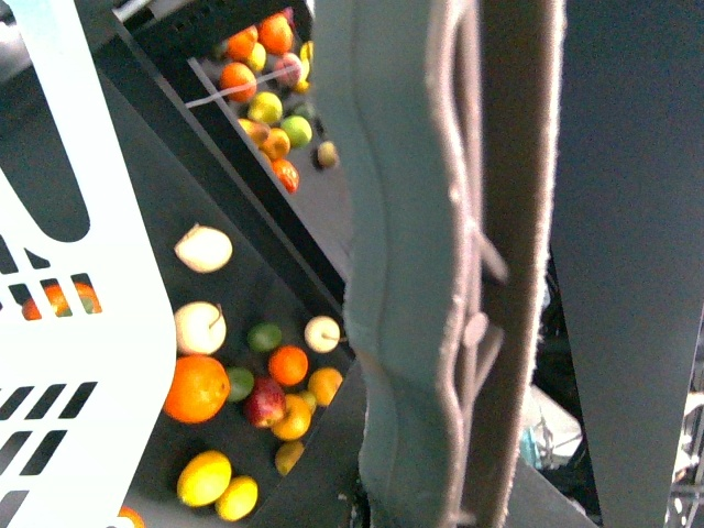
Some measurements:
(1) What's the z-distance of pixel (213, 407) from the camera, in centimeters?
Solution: Roughly 63.2 cm from the viewpoint.
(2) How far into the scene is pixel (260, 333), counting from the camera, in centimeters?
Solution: Close to 82.9 cm.
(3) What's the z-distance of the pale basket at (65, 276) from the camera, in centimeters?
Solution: That's 24.6 cm.
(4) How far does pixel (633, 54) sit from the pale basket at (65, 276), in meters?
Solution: 0.326 m or so.
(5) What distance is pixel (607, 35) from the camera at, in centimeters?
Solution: Looks like 21.6 cm.
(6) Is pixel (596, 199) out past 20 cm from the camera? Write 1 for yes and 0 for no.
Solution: 1
